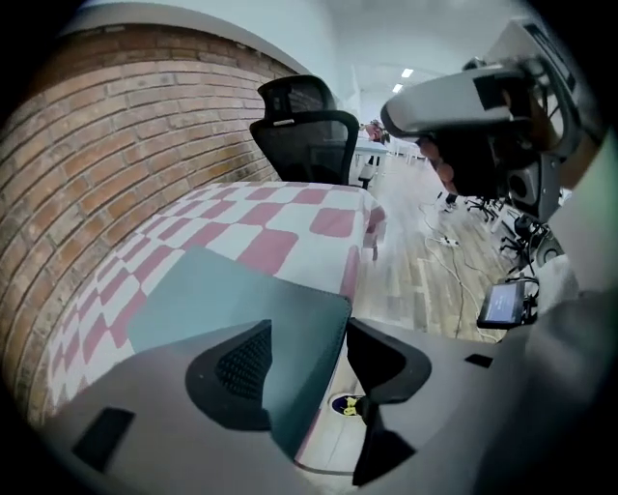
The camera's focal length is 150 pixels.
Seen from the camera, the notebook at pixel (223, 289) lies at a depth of 137 millimeters.
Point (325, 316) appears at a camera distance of 114 millimeters.
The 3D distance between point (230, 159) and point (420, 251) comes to 1565 millimeters.
